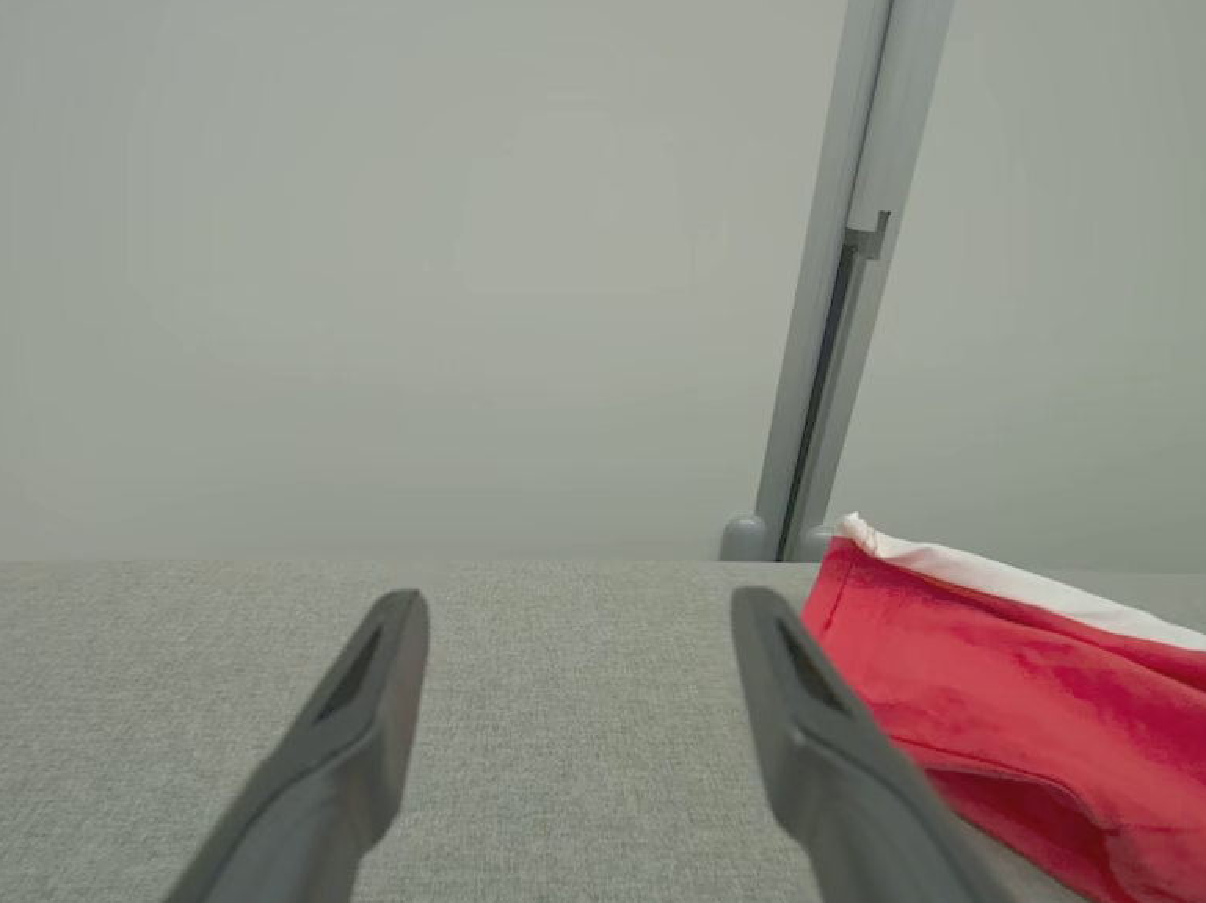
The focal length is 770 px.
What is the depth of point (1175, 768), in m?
0.231
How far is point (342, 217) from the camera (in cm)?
57.0
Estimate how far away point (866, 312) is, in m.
0.613
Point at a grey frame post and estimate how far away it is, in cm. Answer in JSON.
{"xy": [880, 57], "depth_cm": 53.4}
